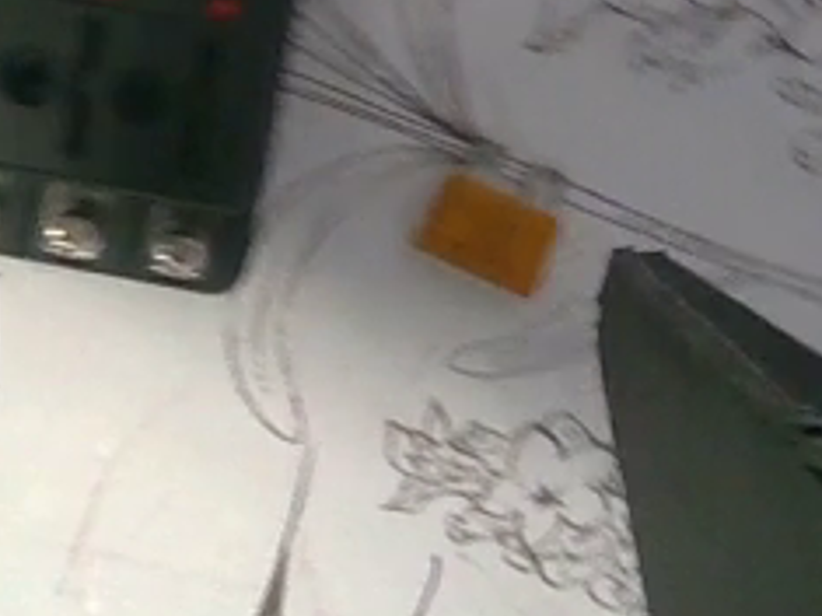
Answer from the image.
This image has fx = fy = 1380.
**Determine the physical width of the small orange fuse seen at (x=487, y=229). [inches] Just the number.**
0.5

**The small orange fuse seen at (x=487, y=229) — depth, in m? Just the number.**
0.199

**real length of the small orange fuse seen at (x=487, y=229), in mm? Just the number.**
19

